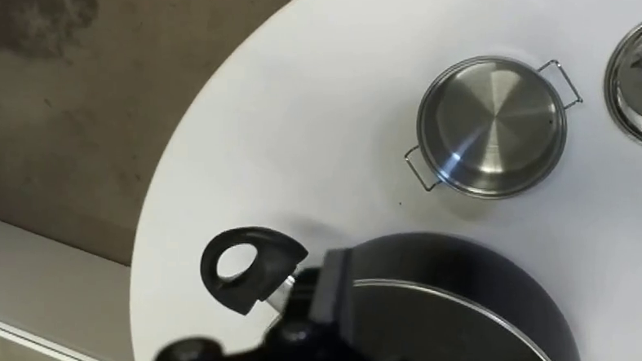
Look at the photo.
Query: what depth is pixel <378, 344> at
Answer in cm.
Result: Somewhere near 40.2 centimetres.
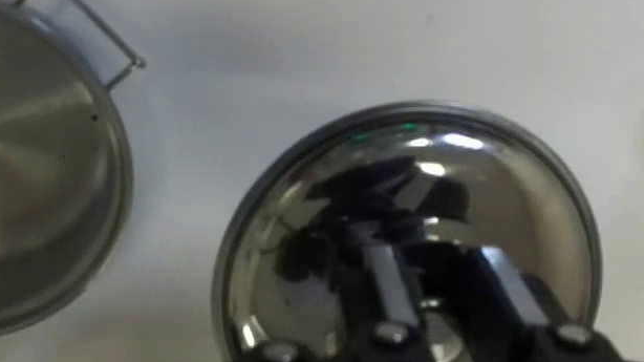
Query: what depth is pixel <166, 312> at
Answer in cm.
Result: Somewhere near 27.0 centimetres.
